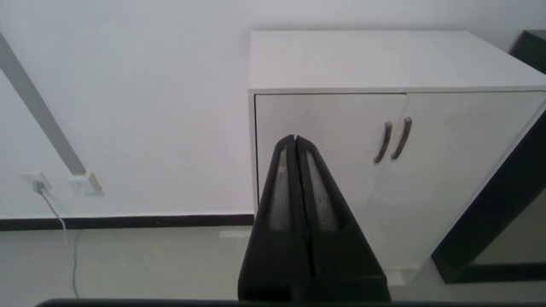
Which one is more distant from the lens: the handles near (x=387, y=141) or the point at (x=253, y=32)? Farther: the point at (x=253, y=32)
Which one is more distant from the lens: the point at (x=483, y=124) or the point at (x=224, y=120)? Farther: the point at (x=224, y=120)
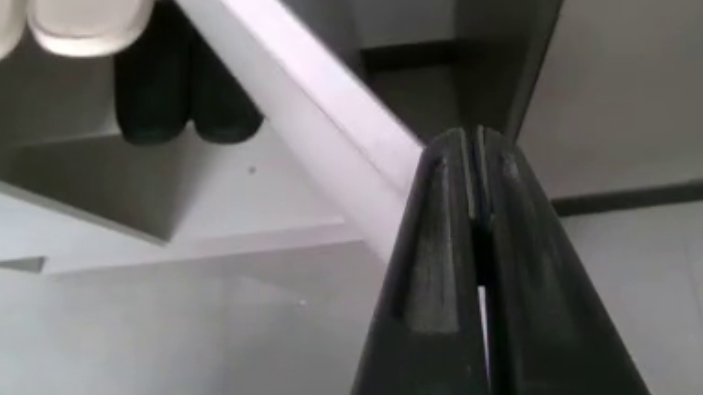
Which one is more distant from the lens: the point at (x=94, y=13) or the point at (x=101, y=267)? Farther: the point at (x=101, y=267)
Which one is more distant from the lens: the point at (x=85, y=117) or the point at (x=68, y=33)? Farther: the point at (x=85, y=117)
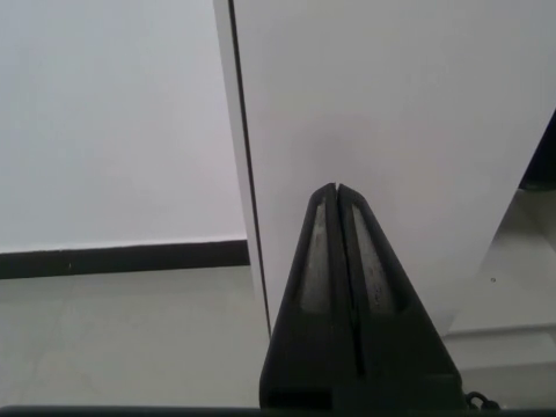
Which one is more distant from the lens: the closed door near (x=401, y=116) or the point at (x=147, y=307)? Farther: the point at (x=147, y=307)
Which one is more distant from the lens: the point at (x=242, y=29) or the point at (x=360, y=145)? Farther: the point at (x=360, y=145)
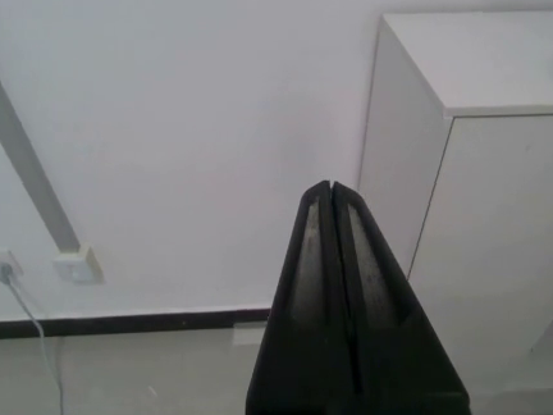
Which one is more distant from the lens: the door near (x=530, y=222) or the point at (x=122, y=318)? Farther: the point at (x=122, y=318)
Which one is more distant from the lens: the point at (x=224, y=96) or the point at (x=30, y=292)? Farther: the point at (x=30, y=292)
